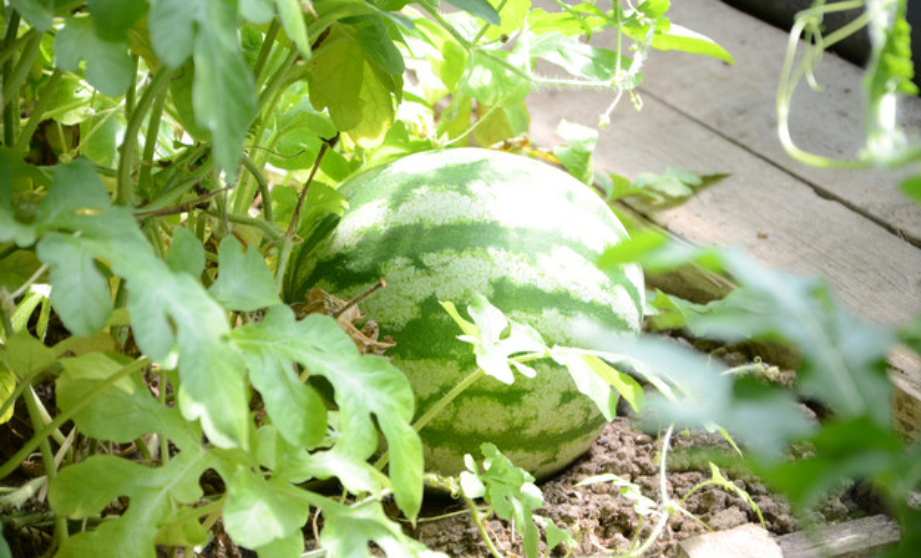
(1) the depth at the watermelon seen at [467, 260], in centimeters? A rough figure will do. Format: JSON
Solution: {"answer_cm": 122}
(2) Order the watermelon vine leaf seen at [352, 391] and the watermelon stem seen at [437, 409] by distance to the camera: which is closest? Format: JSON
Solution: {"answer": "watermelon vine leaf"}
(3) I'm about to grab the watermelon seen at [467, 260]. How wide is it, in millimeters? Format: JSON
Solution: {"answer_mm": 217}
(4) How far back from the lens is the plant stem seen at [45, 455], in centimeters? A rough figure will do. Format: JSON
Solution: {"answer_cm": 98}
